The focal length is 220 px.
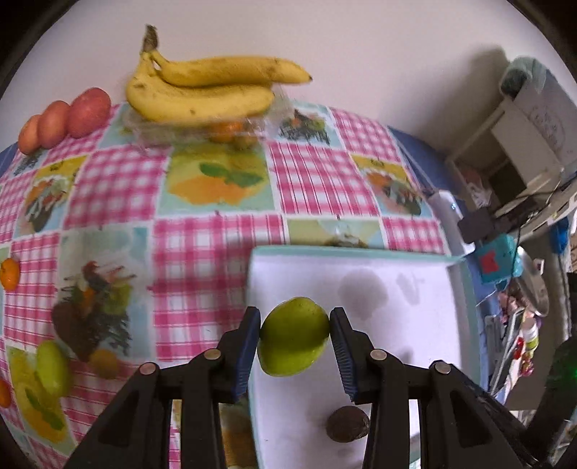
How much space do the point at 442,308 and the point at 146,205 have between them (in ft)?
1.176

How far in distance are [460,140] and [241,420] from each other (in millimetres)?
719

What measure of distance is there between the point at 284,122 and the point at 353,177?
0.131m

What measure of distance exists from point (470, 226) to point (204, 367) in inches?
14.42

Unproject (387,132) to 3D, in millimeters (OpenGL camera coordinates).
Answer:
(186, 236, -356)

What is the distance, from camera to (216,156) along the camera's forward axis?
22.1 cm

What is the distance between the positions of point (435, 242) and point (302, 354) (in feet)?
0.880

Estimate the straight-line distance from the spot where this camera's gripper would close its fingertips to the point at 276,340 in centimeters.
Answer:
2.9

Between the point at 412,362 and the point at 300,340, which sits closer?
the point at 300,340

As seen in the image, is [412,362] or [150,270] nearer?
[150,270]

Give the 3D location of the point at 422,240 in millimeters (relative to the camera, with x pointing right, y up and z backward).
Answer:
(174, 18, -260)

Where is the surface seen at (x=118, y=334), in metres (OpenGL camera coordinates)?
(-0.144, -0.066, -0.133)

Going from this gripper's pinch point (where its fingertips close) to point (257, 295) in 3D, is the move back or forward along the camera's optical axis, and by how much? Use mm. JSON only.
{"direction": "forward", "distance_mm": 47}

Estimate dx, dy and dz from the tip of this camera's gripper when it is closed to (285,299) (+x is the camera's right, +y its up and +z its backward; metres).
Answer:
(-0.006, -0.004, -0.052)

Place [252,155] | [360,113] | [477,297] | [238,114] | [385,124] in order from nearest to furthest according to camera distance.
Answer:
1. [238,114]
2. [252,155]
3. [477,297]
4. [360,113]
5. [385,124]

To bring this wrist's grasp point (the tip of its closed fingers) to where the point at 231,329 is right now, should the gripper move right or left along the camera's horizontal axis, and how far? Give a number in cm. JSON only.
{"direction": "left", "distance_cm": 4.8}

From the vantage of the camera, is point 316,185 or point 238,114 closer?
point 238,114

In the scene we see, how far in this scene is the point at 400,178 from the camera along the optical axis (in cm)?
31.3

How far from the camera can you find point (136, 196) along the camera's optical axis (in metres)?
0.173

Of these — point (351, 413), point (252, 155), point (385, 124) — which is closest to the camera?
point (351, 413)

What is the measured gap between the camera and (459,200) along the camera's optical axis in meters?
0.377

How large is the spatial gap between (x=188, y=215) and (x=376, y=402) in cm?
19.4

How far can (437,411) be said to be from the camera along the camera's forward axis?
0.043 meters

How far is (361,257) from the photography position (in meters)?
0.211

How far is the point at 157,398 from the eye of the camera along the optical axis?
0.051 metres

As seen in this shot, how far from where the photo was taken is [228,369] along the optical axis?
69mm

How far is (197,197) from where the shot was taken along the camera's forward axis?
7.57 inches
